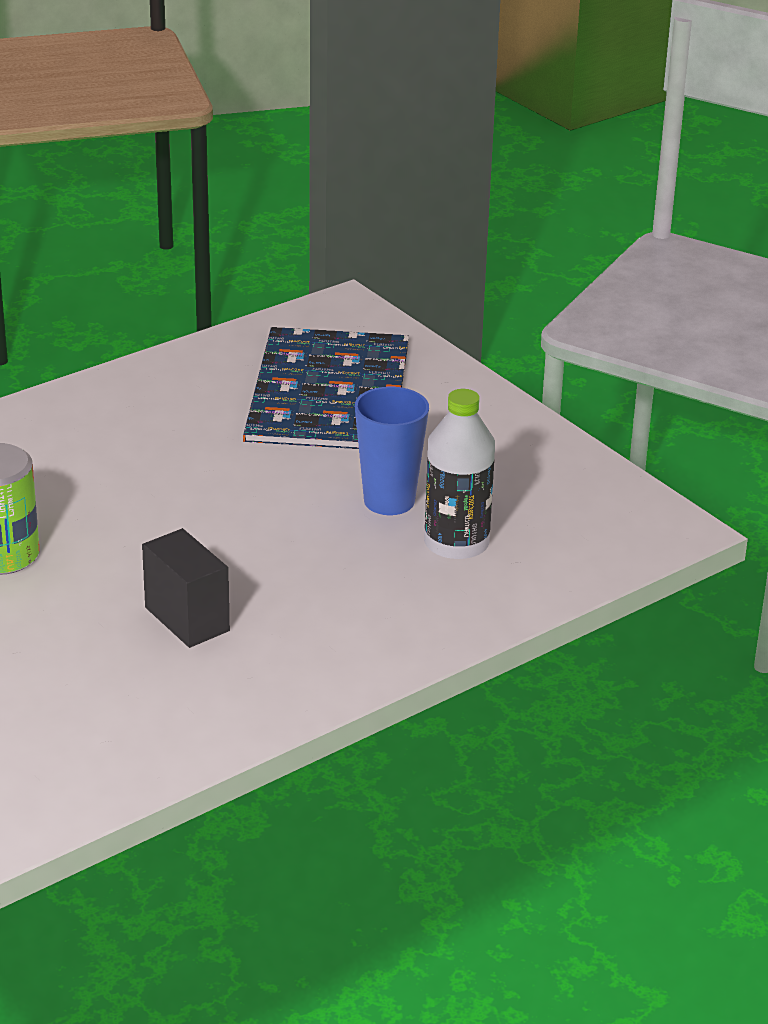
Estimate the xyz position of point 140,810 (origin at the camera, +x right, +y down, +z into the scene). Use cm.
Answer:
(-20.6, 25.2, 185.4)

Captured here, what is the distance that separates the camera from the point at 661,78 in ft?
16.409

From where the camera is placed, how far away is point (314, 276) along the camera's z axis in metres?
3.705

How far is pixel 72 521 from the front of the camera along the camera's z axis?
2.206 m

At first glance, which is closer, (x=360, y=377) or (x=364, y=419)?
(x=364, y=419)

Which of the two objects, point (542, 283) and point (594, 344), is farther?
point (542, 283)

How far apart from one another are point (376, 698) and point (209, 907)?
97.3 centimetres

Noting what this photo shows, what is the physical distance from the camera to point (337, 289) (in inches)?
103.22

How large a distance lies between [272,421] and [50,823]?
64.8cm

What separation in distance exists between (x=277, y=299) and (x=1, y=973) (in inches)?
70.57

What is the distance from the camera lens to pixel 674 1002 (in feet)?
9.007

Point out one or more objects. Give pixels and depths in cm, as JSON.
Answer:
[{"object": "cup", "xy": [390, 446], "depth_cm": 217.1}, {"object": "bottle", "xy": [459, 480], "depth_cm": 211.5}]

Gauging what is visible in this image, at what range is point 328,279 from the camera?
3684mm

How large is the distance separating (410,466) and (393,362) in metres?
0.294

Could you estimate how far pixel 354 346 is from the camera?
8.170 ft

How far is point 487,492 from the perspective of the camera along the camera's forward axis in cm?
213.9

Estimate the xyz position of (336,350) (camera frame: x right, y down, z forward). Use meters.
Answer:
(-0.054, -0.183, 2.482)

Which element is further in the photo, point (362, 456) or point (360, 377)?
point (360, 377)
